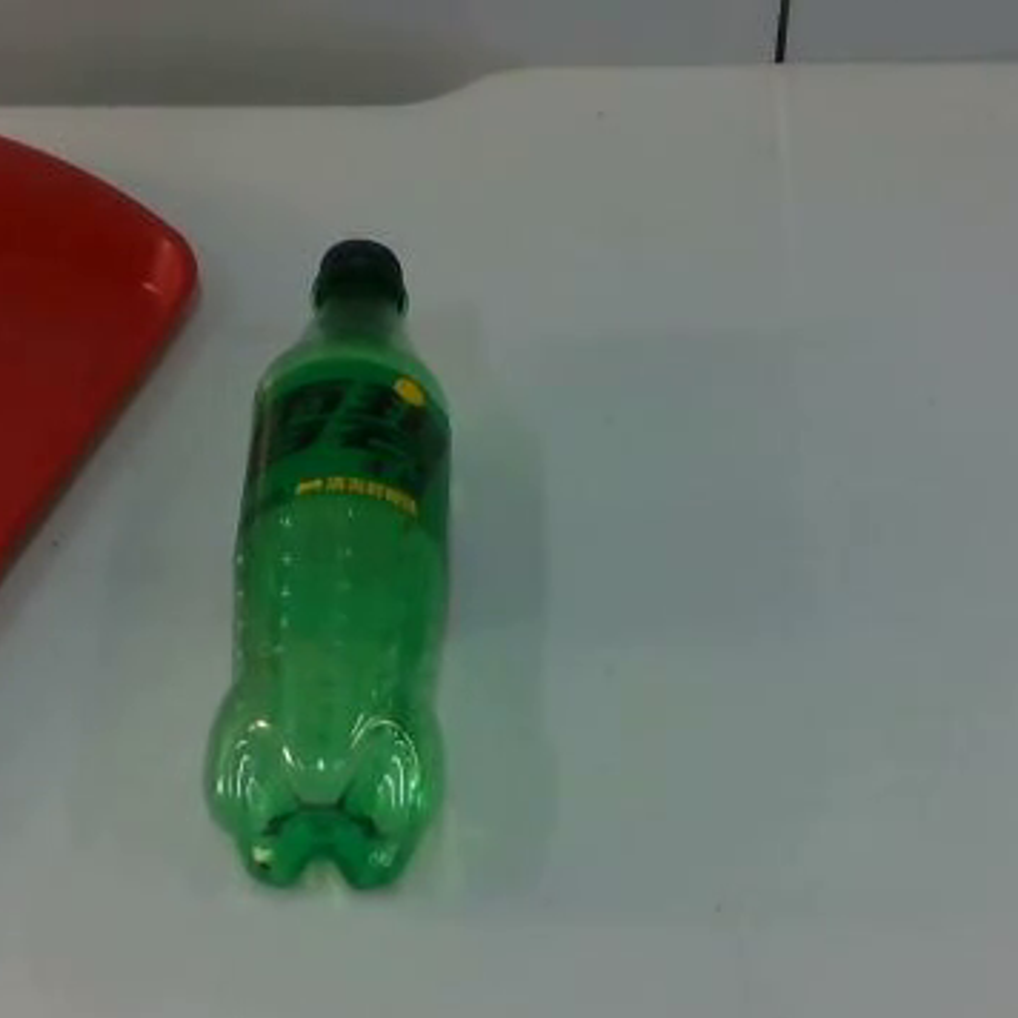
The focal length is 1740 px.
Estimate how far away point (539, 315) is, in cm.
62.4
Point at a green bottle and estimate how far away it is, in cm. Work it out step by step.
Position in the image: (327, 756)
Endpoints: (236, 562), (445, 566)
Size in the image = √((445 − 236)² + (566 − 562)²) = 209 px
Physical size ≈ 5.8 cm
Depth = focal length × physical size / size in the image = 1740 × 5.8 / 209 = 48.3 cm
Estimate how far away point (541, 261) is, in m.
0.645
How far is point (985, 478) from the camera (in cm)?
56.4
